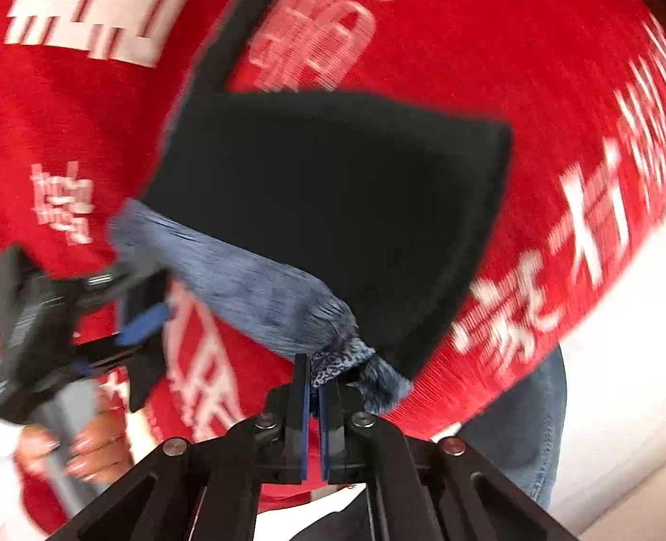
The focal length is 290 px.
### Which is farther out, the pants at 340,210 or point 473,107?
The pants at 340,210

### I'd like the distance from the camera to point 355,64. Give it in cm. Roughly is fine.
13 centimetres

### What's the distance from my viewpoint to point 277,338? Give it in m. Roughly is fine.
0.17 metres

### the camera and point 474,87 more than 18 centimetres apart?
No

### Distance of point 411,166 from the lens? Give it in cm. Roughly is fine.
12 centimetres

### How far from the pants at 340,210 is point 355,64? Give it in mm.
84 millimetres

